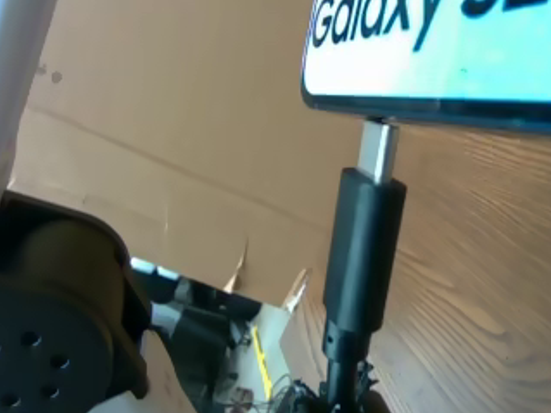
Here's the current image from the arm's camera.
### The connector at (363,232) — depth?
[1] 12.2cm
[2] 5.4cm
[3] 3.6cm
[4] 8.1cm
[4] 8.1cm

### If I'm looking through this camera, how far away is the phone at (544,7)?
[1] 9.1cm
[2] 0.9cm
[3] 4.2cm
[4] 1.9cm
[3] 4.2cm

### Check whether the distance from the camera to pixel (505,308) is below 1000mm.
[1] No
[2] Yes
[2] Yes

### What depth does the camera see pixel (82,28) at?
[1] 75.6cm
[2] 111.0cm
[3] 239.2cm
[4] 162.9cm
[1] 75.6cm

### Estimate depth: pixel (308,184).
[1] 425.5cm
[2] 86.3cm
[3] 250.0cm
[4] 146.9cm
[2] 86.3cm

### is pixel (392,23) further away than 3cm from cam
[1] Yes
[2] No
[1] Yes

